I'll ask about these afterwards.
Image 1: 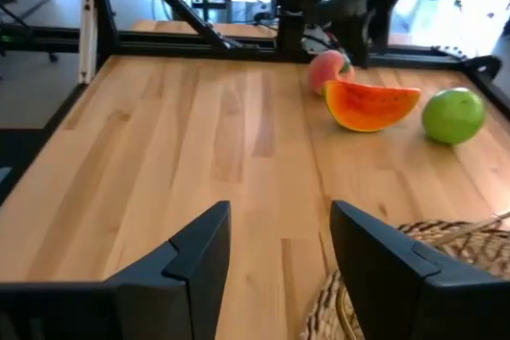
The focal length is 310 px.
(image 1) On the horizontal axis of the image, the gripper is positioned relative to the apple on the left.
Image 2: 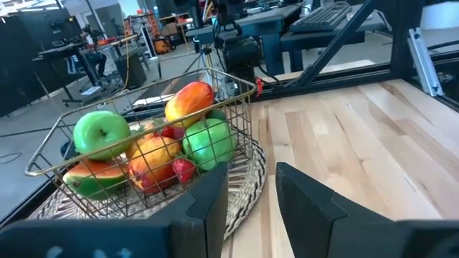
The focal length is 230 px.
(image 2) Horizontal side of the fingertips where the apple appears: left
